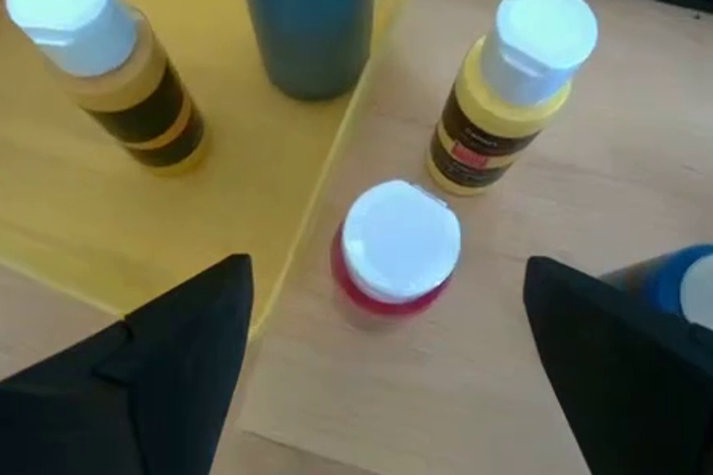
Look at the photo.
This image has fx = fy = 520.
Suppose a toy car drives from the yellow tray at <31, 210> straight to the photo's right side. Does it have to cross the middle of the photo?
yes
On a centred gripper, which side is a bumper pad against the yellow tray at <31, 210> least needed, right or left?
right
